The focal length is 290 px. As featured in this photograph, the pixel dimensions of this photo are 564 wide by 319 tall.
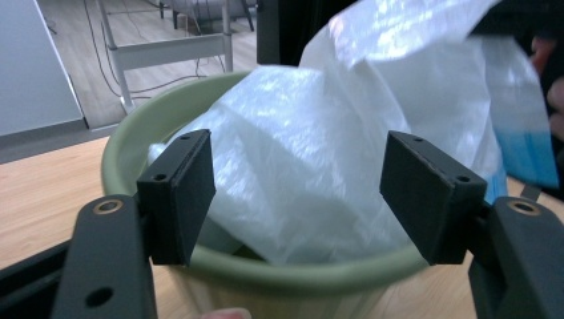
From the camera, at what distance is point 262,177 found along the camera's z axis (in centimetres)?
17.6

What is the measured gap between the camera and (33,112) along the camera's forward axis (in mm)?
1465

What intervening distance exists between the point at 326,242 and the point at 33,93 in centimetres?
183.2

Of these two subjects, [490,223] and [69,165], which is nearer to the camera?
[490,223]

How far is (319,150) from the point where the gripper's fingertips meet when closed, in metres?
0.067

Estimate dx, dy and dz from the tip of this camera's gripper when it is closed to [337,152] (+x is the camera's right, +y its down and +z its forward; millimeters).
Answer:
(28, 0, 64)

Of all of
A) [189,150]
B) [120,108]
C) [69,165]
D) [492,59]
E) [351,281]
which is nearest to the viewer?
[189,150]

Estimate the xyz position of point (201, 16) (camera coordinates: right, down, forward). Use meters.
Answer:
(-0.792, -1.410, 2.828)

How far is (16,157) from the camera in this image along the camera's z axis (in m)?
1.389

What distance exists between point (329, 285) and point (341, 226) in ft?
0.177

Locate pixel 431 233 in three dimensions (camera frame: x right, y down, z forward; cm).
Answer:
(4.2, 2.1, 8.0)

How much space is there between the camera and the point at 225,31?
6.511ft

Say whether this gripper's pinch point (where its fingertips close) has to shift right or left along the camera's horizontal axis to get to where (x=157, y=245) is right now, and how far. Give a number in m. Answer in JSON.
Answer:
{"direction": "left", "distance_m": 0.039}

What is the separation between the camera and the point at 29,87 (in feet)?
4.620

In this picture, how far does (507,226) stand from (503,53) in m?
0.132

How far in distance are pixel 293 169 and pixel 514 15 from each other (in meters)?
0.136

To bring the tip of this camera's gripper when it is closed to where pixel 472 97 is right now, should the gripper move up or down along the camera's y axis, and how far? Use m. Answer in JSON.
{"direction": "up", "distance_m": 0.027}

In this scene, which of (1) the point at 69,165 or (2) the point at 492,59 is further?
(1) the point at 69,165

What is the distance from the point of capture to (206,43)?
1.959m

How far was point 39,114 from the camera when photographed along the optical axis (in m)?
1.486

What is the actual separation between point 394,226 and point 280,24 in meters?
1.771

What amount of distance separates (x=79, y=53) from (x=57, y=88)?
1.446m

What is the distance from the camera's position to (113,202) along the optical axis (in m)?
0.074

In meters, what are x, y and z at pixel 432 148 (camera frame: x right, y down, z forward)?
(0.048, -0.004, 0.091)

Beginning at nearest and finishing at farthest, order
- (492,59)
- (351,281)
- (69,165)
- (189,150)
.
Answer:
(189,150)
(351,281)
(492,59)
(69,165)

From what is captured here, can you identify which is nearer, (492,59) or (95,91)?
(492,59)

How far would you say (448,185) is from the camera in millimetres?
73
